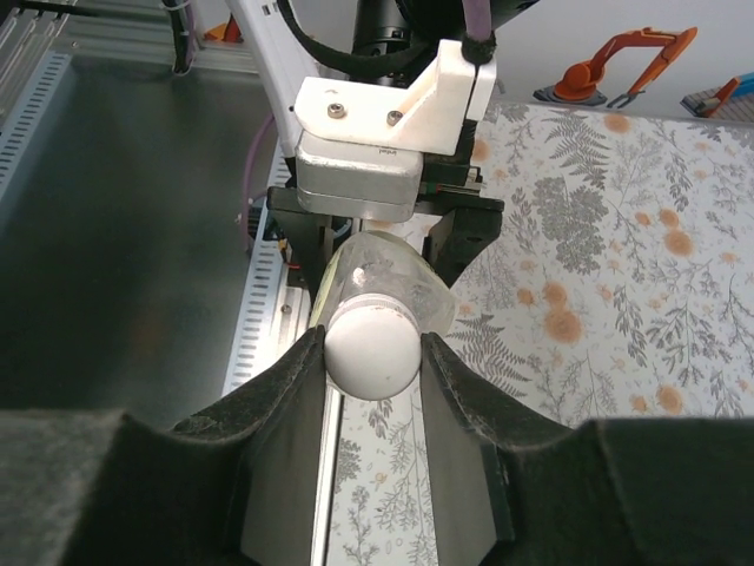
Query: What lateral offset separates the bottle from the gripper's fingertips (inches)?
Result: Right 0.1 in.
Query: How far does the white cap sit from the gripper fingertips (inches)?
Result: Around 0.3 in.
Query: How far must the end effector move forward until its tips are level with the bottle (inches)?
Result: Around 0.4 in.
